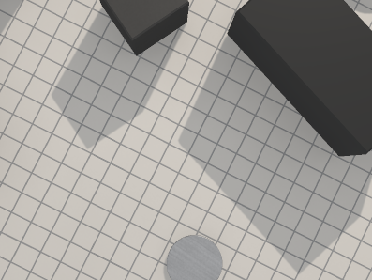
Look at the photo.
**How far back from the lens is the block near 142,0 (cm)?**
About 19 cm from the camera.

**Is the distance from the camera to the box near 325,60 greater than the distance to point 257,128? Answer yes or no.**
No

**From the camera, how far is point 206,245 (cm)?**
Somewhere near 21 cm.

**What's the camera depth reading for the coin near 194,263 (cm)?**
Its depth is about 21 cm.

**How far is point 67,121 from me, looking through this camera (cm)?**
I'd estimate 21 cm.

